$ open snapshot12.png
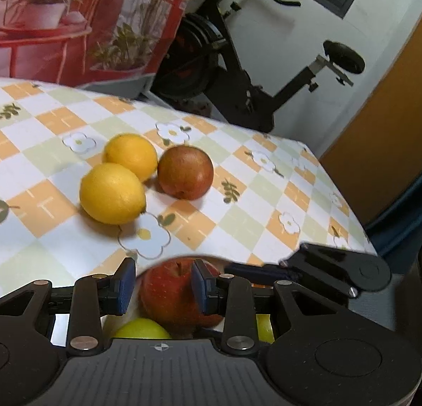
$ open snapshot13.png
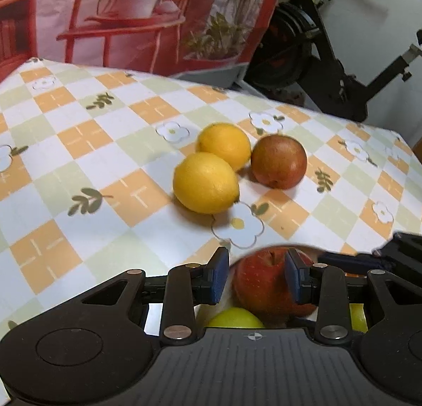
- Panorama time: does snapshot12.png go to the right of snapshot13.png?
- yes
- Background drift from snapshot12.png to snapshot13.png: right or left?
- right
